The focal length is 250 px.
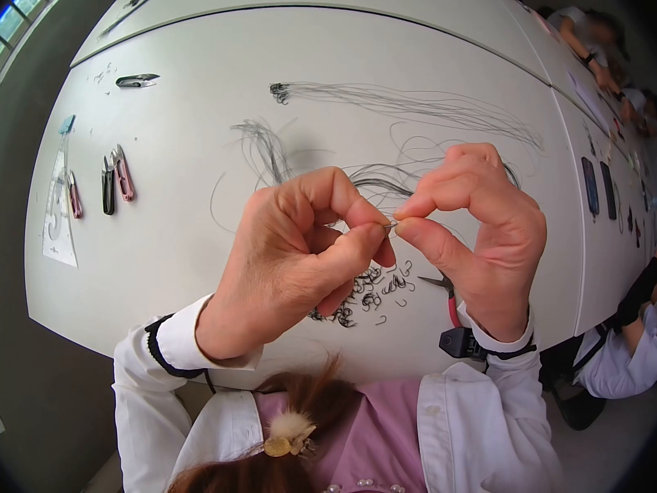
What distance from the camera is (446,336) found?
23.8 cm

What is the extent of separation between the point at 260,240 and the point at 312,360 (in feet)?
0.69

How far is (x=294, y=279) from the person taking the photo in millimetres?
112

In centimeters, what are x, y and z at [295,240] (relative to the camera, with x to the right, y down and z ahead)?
(-1.6, -0.3, 12.0)

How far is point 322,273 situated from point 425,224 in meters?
0.05

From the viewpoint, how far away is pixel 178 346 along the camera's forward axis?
125mm

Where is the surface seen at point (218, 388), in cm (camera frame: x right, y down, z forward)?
(-13.9, 18.3, 26.5)

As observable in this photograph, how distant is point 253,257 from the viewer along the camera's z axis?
112 millimetres

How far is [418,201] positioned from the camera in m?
0.11

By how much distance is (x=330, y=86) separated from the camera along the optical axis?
286 mm

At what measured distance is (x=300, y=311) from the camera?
0.12 m

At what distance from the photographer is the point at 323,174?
0.399 ft

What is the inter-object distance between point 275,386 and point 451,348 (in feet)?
0.66

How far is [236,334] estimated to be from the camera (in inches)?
4.28

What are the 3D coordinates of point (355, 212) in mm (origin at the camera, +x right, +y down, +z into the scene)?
(14, -17, 123)
